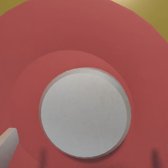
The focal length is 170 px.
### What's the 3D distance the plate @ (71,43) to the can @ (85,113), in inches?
2.9 in.

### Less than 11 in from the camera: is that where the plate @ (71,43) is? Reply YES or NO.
YES.

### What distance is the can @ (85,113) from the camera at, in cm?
14.8 cm.

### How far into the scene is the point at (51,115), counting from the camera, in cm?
15.4 cm.

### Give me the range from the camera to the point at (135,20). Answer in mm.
153 mm.

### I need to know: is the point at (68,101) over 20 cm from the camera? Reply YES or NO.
NO.

